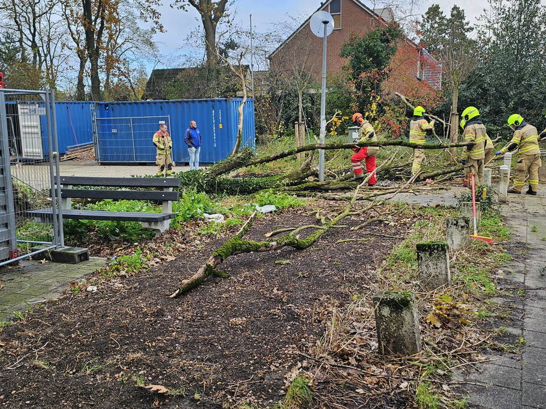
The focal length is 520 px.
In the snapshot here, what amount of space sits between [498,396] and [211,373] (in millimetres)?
1766

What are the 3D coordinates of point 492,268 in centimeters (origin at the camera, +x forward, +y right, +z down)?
(567, 236, 69)

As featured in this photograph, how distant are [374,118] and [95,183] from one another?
17.1m

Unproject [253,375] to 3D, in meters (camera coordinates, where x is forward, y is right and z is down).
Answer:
(3.40, -0.13, 1.11)

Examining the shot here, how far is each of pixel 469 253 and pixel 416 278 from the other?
1187 mm

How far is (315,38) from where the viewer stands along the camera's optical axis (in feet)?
112

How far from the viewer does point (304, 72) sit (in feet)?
87.2

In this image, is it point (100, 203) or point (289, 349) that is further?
point (100, 203)

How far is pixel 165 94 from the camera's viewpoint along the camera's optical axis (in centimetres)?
3313

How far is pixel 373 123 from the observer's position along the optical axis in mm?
21987

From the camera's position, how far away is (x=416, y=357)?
352cm

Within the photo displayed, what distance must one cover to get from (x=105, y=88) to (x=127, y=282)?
1210 inches

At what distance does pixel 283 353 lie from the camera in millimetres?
3666

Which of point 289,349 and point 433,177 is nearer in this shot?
point 289,349

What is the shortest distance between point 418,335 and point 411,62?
24.5 meters

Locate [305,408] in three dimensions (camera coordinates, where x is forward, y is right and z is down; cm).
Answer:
(302, 19, 117)

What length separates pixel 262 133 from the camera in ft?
86.1

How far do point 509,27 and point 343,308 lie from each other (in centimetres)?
2015

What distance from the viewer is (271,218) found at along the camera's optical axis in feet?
28.7

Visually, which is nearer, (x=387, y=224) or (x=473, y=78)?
(x=387, y=224)

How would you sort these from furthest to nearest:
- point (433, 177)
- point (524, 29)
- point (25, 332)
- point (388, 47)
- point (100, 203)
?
point (388, 47)
point (524, 29)
point (433, 177)
point (100, 203)
point (25, 332)

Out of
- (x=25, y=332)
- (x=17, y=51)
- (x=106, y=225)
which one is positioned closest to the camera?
(x=25, y=332)

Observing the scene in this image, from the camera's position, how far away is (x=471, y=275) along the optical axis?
523cm
